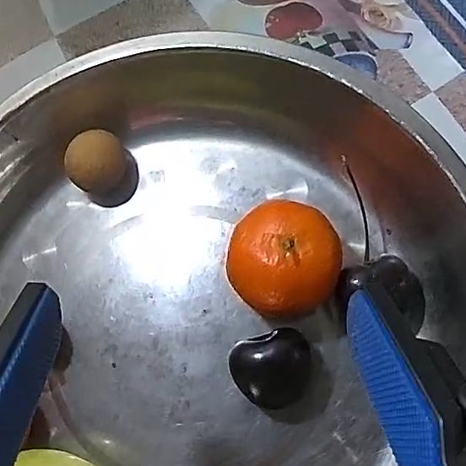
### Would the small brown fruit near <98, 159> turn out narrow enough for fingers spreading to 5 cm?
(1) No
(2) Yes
(2)

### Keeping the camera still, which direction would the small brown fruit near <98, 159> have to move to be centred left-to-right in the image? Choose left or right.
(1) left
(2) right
(2)

